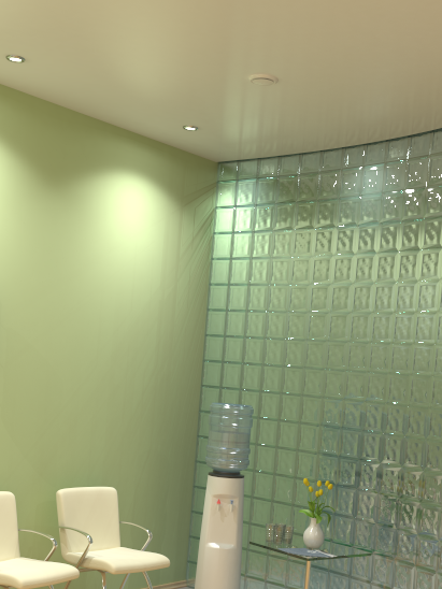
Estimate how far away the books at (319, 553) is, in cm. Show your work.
Edge pixels: (298, 548), (336, 555)
Physical span: about 24.4 cm
Span in pixels = sqrt((336 - 298)^2 + (555 - 548)^2) = 39 px
Focal length: about 950 px
Depth = focal length * physical span / span in pixels = 950 * 24.4 / 39 = 594.4 cm
